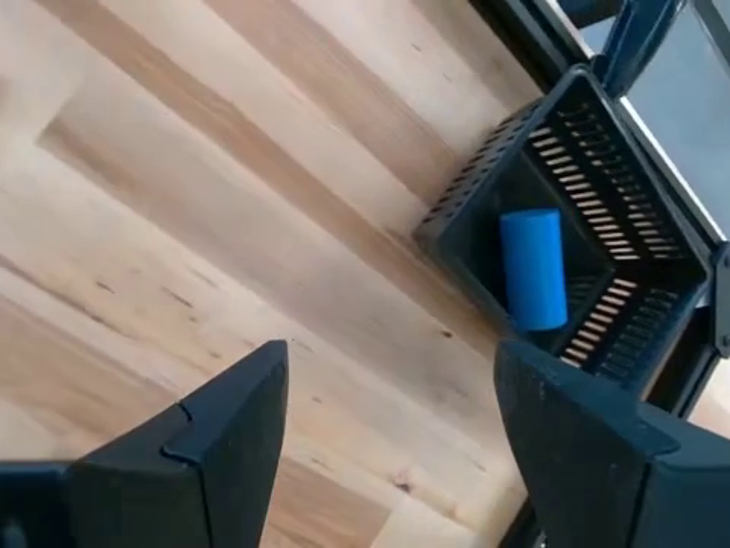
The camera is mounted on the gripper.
(1) Compared with the spot now at the image centre, does the blue cylinder at (528,227) slip out of the picture later or earlier when the camera turns right?
Solution: later
(2) If x were measured leftward from the right edge, which of the black bin at (558,159) and the image centre would have the higher x, the object or the centre?
Solution: the centre
